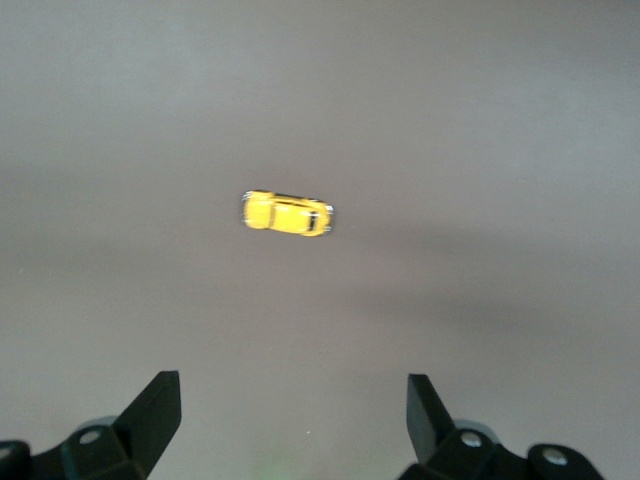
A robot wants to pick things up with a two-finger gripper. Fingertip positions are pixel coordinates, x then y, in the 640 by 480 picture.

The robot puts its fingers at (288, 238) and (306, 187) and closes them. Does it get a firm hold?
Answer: Yes

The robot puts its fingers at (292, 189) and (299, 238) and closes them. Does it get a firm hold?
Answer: Yes

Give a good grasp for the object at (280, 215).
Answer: [[285, 235], [290, 188]]

